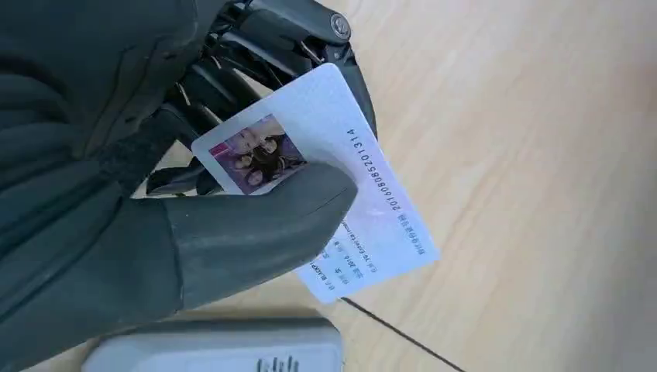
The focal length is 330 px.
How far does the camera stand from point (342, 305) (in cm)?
20.5

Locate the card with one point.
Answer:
(372, 217)
